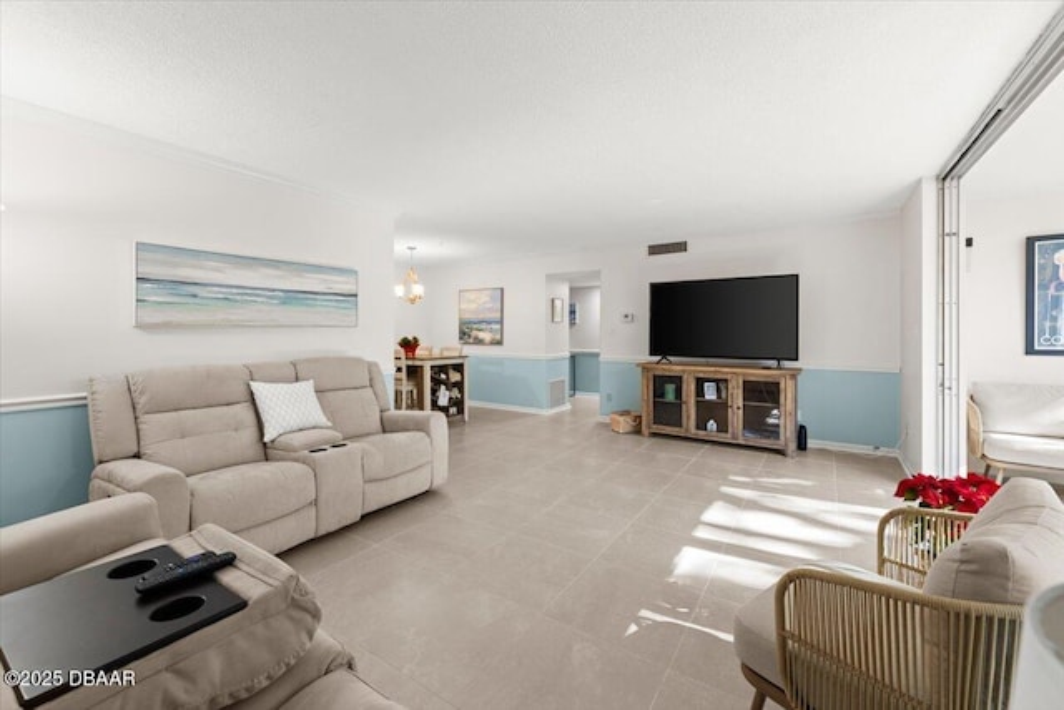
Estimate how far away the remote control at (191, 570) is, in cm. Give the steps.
Opposite edges: (134, 589), (235, 555)
Actual size across the view ≈ 26.6 cm
Size in pixels = √((235 − 134)² + (589 − 555)²) = 107 px
Focal length ≈ 480 px
Distance = focal length × actual size / size in pixels = 480 × 26.6 / 107 = 119.3 cm
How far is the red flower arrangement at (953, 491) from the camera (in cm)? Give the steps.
Opposite edges: (897, 483), (994, 495)
Actual size across the view ≈ 36.0 cm
Size in pixels = √((994 − 897)² + (495 − 483)²) = 98 px
Distance = focal length × actual size / size in pixels = 480 × 36.0 / 98 = 176.3 cm
